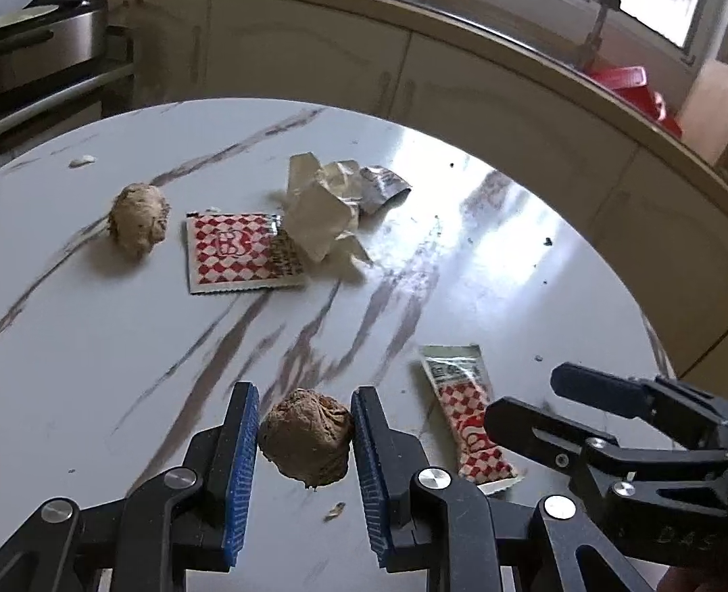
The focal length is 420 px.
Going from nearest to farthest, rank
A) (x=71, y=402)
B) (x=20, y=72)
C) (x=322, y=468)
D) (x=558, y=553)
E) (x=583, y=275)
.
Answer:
(x=558, y=553) < (x=322, y=468) < (x=71, y=402) < (x=583, y=275) < (x=20, y=72)

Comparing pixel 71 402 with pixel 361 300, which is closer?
pixel 71 402

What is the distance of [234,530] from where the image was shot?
7.1 cm

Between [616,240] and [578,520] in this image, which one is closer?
[578,520]

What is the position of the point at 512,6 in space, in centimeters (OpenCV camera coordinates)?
(46.6, -82.8, 102.2)

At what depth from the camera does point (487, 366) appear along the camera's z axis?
26.7 centimetres

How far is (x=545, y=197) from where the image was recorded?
0.77 meters

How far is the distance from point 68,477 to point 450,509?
0.570 ft

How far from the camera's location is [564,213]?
77.6 cm

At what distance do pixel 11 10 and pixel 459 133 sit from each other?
1081 millimetres

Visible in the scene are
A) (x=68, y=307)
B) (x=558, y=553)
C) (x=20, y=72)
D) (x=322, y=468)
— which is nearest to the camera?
(x=558, y=553)

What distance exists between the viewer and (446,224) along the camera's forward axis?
1.188ft

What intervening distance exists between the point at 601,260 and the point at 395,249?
23.3 cm

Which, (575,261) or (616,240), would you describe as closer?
(575,261)

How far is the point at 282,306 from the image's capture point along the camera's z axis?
0.849 feet

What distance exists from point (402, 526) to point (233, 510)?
32 millimetres

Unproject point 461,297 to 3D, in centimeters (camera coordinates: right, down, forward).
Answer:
(6.9, 0.1, 30.6)

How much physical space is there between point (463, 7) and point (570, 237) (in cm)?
103.0

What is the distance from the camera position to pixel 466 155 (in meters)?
0.47

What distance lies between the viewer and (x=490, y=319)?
297 millimetres

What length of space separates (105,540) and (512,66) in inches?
31.09

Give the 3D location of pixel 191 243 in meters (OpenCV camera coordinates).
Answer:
(-0.112, -0.035, 0.271)

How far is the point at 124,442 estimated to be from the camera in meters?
0.17
